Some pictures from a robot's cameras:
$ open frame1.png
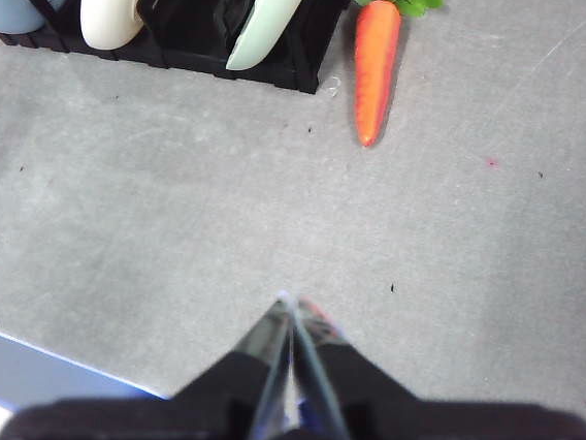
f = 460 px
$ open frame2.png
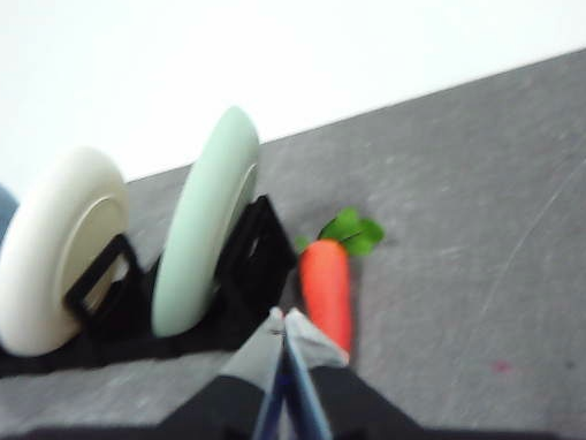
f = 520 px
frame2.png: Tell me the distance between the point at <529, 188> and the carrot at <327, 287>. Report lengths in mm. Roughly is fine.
209
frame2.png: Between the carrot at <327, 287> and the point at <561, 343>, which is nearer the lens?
point at <561, 343>
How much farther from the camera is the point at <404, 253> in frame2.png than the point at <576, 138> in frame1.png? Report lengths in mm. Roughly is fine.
75
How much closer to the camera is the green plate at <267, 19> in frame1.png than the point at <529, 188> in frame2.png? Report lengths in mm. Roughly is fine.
118
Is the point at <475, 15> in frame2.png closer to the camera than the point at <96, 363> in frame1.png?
no
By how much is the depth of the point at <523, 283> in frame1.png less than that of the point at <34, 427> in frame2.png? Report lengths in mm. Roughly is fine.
90
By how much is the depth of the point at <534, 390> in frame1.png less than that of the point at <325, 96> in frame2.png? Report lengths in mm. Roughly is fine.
448
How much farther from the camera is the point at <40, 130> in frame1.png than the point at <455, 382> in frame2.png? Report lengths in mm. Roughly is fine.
169
